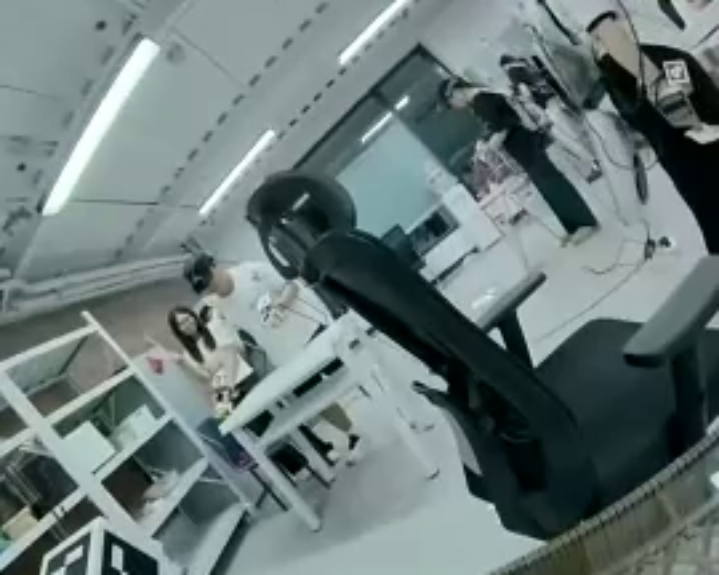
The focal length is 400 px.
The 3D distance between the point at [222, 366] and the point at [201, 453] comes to 65.2 cm.
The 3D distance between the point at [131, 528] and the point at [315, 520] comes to 99.5 cm.
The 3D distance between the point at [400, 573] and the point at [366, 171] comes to 475.8 cm.
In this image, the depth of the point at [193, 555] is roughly 199.8 cm.
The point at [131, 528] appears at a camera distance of 154.1 cm.
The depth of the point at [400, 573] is 131.3 cm.
